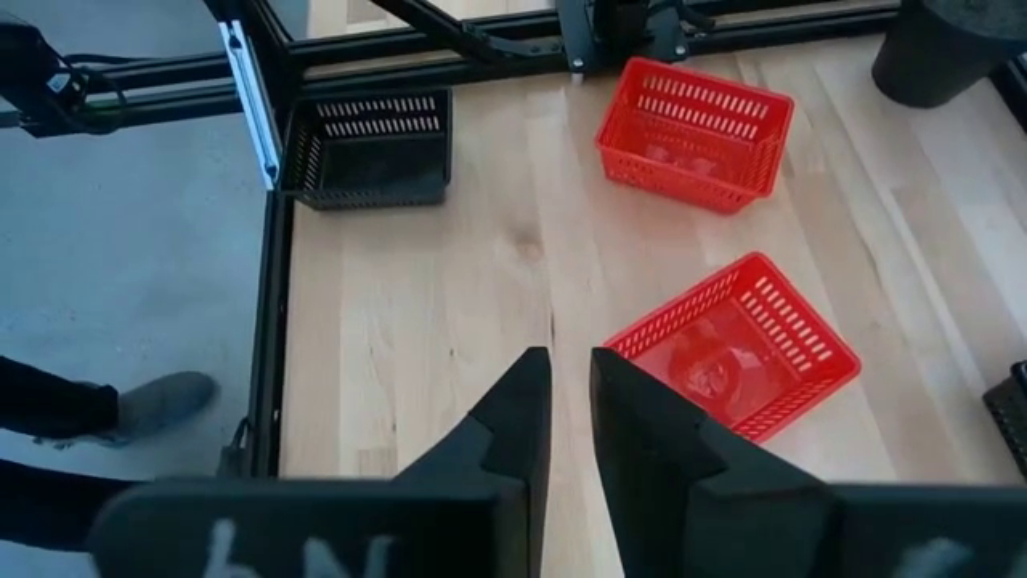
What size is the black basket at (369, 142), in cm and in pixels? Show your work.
Actual size ≈ 15.6 cm
Edges: (284, 155), (449, 145)
Apparent size = √((449 − 284)² + (155 − 145)²) = 165 px
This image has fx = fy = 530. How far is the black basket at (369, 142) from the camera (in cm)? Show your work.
Distance = focal length × actual size / apparent size = 530 × 15.6 / 165 = 50.1 cm
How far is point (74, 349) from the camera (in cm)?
130.9
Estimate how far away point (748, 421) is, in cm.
39.5
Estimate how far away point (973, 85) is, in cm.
52.7
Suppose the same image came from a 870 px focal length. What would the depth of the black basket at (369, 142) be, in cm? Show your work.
Distance = focal length × actual size / apparent size = 870 × 15.6 / 165 = 82.3 cm
